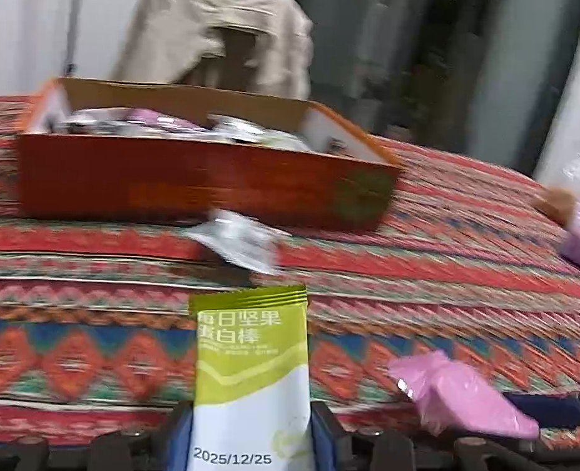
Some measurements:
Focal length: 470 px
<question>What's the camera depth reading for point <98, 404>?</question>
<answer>Point <98, 404> sits about 192mm away.</answer>
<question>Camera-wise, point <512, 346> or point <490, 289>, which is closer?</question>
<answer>Looks like point <512, 346>.</answer>
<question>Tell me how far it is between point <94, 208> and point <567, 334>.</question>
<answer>Looks like 413mm.</answer>
